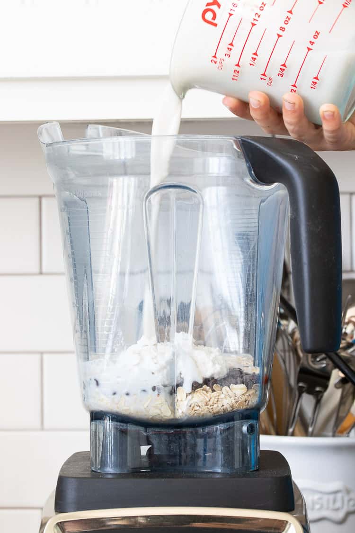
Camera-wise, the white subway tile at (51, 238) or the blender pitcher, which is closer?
the blender pitcher
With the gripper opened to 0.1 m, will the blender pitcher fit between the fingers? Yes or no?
no
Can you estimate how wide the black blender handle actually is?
roughly 0.033 m
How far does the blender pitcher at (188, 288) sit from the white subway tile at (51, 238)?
roughly 0.468 m
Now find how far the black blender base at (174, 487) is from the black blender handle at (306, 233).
roughly 0.190 m
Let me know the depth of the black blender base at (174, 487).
roughly 0.662 m
